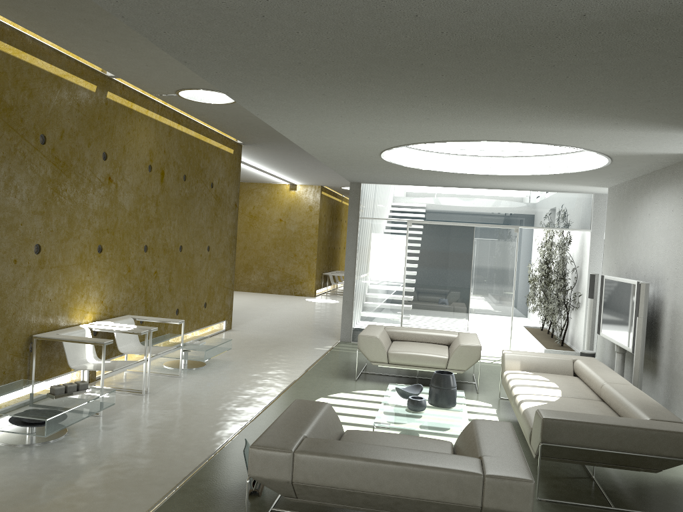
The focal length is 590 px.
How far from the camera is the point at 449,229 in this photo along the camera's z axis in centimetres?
967

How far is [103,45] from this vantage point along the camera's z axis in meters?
5.25

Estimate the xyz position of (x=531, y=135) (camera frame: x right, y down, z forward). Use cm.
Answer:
(163, -103, 508)

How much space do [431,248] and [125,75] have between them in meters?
5.43

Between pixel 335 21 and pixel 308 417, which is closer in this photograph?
pixel 335 21

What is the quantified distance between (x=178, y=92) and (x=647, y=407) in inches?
223

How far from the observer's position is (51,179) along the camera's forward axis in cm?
554

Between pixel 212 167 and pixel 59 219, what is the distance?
12.5ft

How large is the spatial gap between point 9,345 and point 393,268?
20.0 feet

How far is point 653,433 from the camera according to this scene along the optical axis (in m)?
3.93

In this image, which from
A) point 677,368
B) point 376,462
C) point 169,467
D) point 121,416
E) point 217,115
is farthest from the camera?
point 217,115

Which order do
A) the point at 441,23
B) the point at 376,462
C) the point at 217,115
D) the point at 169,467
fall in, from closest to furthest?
the point at 441,23 → the point at 376,462 → the point at 169,467 → the point at 217,115

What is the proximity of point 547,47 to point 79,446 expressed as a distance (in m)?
4.24

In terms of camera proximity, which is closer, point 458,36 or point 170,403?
point 458,36

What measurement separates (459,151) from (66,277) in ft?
16.2

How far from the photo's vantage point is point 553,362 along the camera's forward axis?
6423mm

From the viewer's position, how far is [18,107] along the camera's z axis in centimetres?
505

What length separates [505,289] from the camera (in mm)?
9540

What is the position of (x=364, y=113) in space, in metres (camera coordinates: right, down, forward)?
(0.18, -1.11, 4.60)

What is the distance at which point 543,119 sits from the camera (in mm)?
4427

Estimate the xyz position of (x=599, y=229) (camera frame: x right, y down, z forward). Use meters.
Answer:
(4.07, -0.43, 9.32)

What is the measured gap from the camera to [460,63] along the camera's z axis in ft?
10.6

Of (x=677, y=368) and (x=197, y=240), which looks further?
(x=197, y=240)
